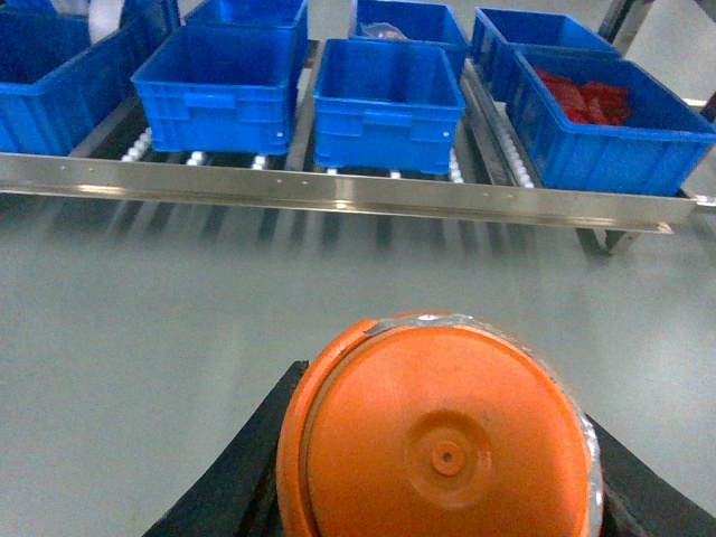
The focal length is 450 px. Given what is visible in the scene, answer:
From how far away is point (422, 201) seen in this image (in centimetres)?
104.0

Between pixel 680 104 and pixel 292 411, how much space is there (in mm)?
1349

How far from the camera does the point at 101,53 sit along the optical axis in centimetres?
108.3

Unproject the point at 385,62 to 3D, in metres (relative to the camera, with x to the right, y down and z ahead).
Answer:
(0.058, -0.623, 1.274)

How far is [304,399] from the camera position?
71 millimetres

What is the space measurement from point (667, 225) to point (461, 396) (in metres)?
1.25

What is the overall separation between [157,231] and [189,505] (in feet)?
4.72

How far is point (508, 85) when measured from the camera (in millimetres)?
1355

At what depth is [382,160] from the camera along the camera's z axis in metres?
1.04

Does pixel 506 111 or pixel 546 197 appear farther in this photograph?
pixel 506 111

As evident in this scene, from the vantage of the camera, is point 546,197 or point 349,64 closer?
point 546,197

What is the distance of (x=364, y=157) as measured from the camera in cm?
103.7

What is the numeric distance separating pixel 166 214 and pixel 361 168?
2.255 feet

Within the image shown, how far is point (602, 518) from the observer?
0.06 meters

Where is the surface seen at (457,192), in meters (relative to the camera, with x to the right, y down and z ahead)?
(0.210, -0.199, 1.024)

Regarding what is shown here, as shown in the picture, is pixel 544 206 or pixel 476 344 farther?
pixel 544 206

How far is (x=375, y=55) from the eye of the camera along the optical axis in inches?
49.56

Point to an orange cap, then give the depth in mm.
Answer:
(436, 437), 64 mm
